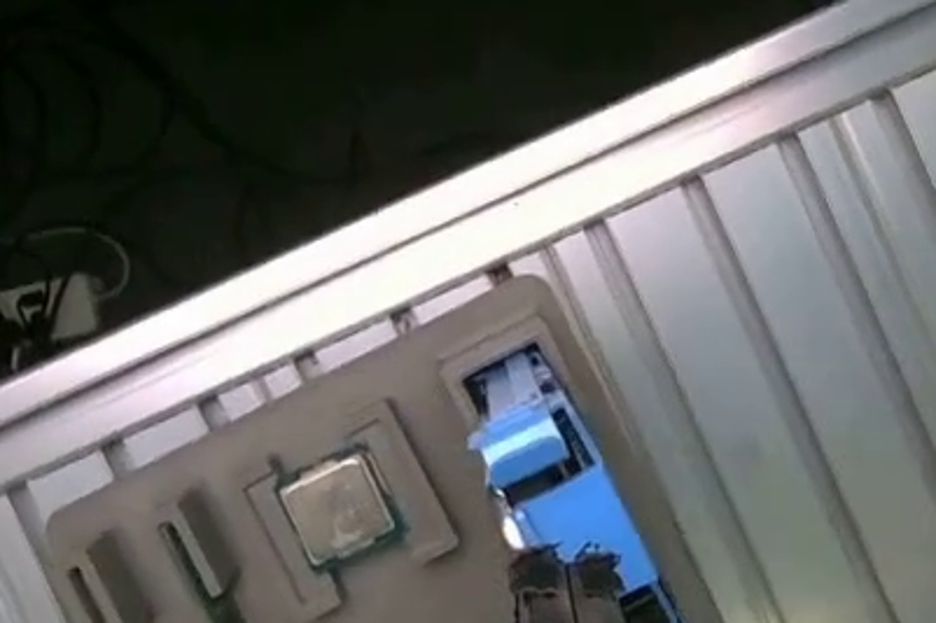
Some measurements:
I'd like to know the width of the processor chip located at [337, 509]. Tell me briefly.
Just about 0.033 metres.

